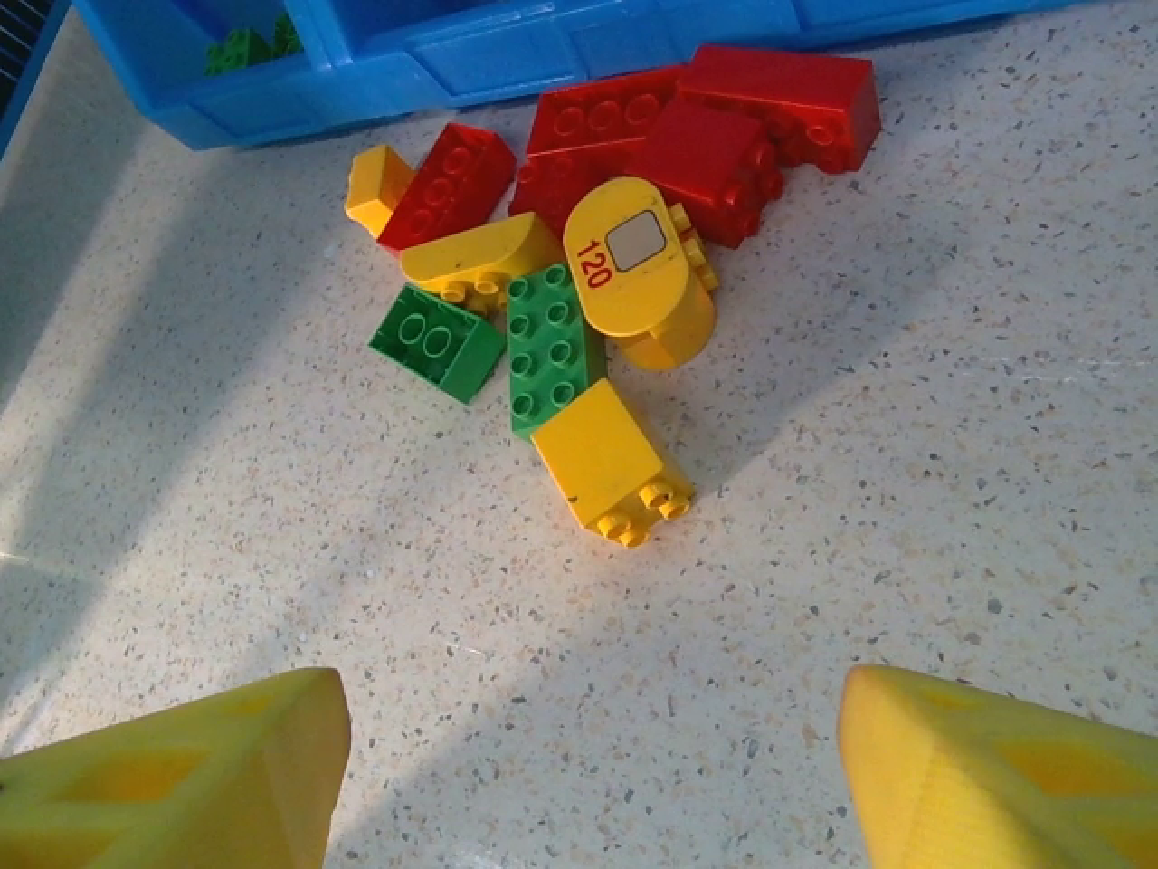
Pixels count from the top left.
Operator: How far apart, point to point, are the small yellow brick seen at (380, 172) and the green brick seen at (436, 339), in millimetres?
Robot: 89 mm
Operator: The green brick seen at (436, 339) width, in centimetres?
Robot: 3.1 cm
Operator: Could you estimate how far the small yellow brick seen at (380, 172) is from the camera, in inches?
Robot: 12.3 in
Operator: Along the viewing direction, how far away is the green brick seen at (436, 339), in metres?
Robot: 0.284 m
